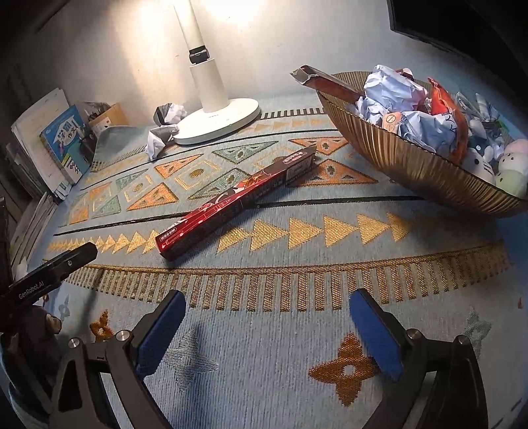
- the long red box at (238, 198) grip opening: 21 mm
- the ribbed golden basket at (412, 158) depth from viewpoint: 88 mm
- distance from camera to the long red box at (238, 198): 157 mm
